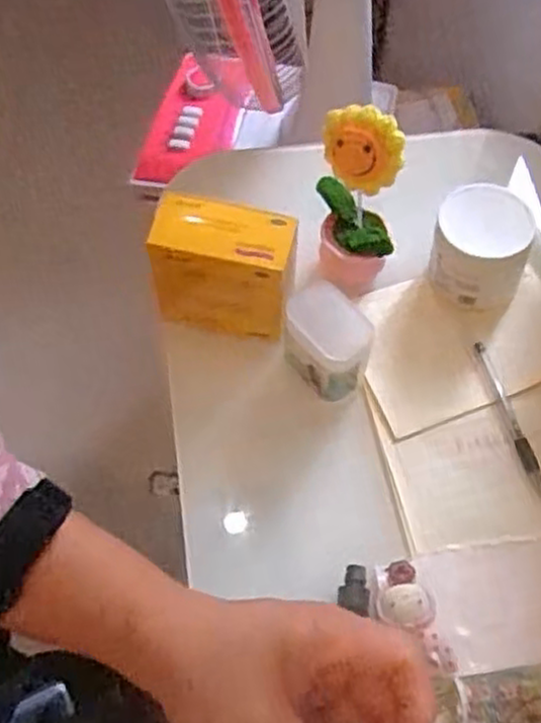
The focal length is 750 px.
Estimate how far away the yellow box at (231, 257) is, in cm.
57.3
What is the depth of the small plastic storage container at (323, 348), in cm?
55.2
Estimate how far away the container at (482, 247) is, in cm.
59.2
